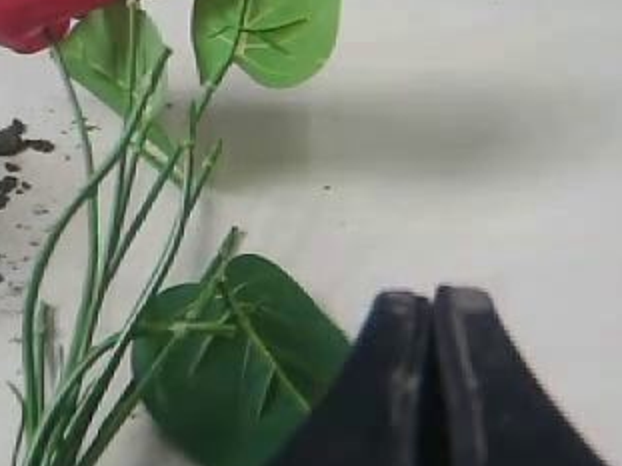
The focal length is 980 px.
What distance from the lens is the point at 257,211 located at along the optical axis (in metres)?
0.449

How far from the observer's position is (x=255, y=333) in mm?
357

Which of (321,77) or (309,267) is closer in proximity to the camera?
(309,267)

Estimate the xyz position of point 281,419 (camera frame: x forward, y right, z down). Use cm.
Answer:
(34.3, -0.9, 6.1)

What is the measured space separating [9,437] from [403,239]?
16.8cm

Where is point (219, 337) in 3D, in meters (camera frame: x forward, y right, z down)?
(0.358, -0.031, 0.035)

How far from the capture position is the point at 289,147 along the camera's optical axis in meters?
0.485

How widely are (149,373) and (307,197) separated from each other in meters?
0.133

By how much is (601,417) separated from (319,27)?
0.631ft

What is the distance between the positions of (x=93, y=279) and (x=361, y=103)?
0.595 ft

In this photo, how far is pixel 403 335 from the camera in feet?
0.339

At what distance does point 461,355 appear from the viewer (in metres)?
0.098

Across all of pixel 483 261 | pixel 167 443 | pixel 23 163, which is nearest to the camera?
pixel 167 443

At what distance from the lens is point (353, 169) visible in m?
0.471

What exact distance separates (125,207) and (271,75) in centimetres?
8.0

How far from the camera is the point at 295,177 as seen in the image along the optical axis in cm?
46.7

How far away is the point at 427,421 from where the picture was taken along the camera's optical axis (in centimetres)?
9.3

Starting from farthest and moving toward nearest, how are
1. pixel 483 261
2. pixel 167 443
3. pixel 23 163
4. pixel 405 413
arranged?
pixel 23 163 > pixel 483 261 > pixel 167 443 > pixel 405 413

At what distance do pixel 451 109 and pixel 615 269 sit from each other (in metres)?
0.136

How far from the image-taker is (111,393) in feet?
1.227

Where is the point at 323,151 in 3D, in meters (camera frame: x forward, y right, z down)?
(0.483, 0.005, -0.040)

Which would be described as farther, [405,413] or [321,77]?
[321,77]

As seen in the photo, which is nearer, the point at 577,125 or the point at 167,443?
the point at 167,443
